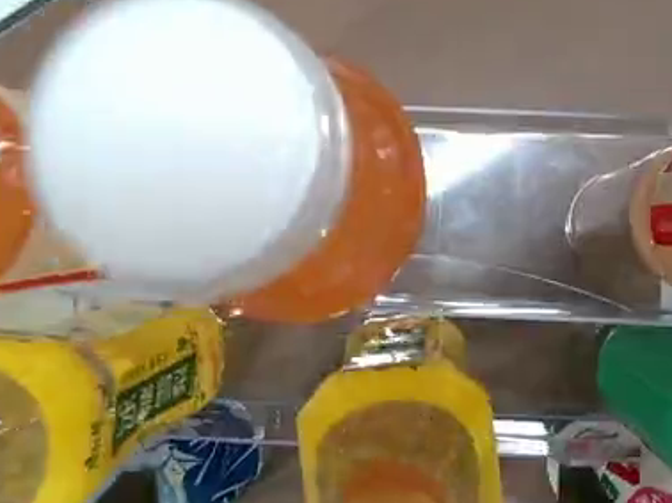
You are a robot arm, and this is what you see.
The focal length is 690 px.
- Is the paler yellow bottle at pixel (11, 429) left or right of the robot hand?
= left
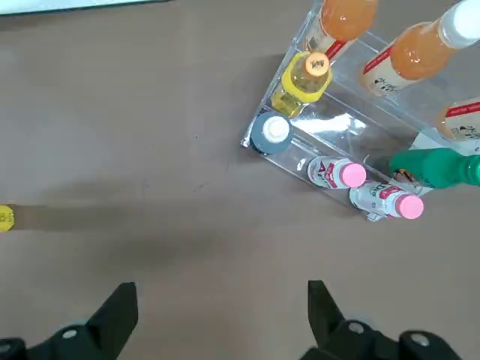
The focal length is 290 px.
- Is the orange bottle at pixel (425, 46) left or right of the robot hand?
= right
